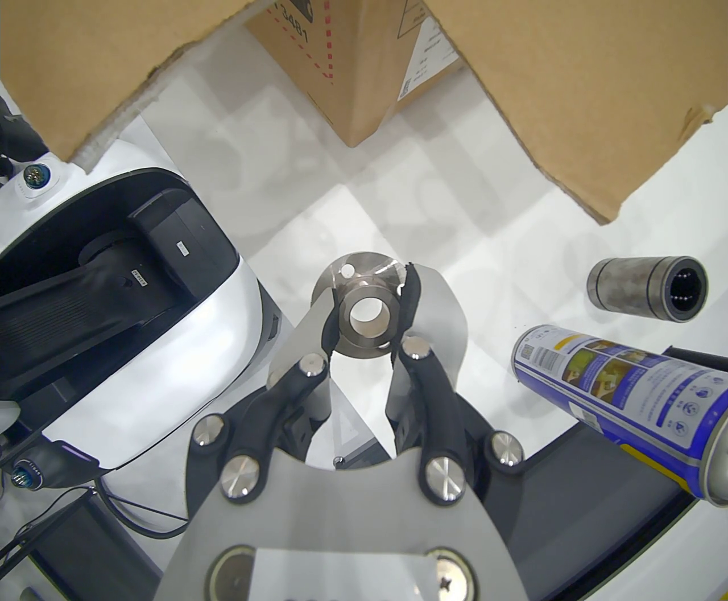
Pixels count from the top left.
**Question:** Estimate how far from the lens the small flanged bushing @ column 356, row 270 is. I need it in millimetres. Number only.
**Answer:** 128

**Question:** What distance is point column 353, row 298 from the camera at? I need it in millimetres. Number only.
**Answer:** 122

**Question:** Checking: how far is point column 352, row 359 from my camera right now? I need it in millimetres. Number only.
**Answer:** 254

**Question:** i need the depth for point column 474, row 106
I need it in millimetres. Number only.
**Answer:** 241

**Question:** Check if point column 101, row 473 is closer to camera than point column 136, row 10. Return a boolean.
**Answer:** false

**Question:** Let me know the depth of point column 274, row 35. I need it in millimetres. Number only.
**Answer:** 187

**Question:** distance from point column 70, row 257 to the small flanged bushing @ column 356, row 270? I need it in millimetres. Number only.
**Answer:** 740

